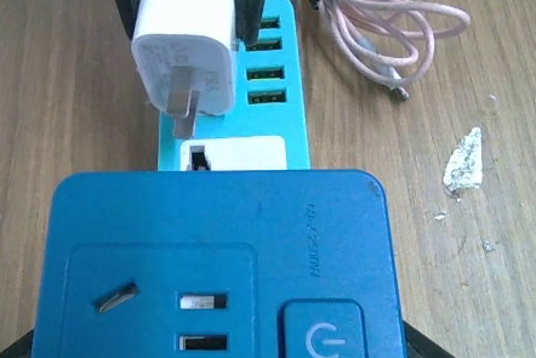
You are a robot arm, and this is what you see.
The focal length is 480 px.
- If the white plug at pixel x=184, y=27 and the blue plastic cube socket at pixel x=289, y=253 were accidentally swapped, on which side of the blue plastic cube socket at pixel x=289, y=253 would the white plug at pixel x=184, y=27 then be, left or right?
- Right
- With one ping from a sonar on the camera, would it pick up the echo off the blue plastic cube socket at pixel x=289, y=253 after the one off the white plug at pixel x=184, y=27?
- No
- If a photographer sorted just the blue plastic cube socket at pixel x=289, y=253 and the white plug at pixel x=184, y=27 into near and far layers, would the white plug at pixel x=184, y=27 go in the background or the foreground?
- The background
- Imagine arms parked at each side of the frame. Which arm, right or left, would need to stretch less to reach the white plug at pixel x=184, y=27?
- Left
